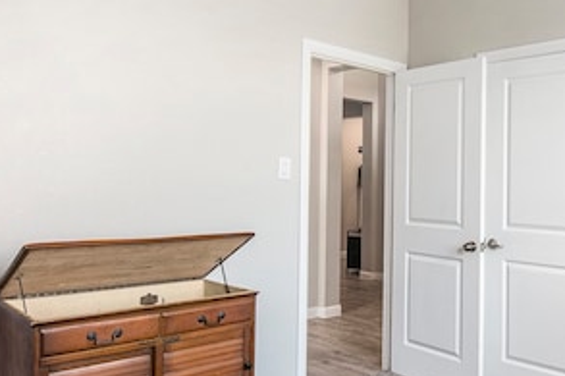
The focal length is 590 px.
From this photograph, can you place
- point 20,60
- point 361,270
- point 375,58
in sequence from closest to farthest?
point 20,60 < point 375,58 < point 361,270

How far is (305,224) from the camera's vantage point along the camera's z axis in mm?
3582

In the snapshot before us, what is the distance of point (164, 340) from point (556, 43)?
8.23ft

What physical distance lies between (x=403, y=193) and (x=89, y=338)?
219 cm

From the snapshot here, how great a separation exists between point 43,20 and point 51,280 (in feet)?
3.54

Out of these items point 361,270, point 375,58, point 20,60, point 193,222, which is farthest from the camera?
point 361,270

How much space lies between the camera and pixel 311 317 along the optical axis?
568 centimetres

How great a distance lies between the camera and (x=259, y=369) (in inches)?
134

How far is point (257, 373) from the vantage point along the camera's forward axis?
3386mm

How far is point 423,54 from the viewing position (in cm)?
395

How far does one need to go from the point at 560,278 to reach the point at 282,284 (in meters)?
1.57

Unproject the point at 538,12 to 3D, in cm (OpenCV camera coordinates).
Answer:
(149, -103, 321)

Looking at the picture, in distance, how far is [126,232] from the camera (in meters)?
2.96

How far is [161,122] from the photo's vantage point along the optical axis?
304cm

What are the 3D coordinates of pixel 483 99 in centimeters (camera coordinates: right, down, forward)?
(119, -53, 336)

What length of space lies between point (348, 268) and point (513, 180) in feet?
16.9

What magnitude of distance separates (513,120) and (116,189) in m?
2.18

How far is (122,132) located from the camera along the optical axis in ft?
9.64

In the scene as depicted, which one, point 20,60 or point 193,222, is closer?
point 20,60

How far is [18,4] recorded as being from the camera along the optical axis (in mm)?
2675

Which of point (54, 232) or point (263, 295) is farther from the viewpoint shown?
point (263, 295)

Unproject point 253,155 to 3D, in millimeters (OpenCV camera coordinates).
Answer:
(-137, -183, 3350)

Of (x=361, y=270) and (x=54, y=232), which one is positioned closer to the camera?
(x=54, y=232)
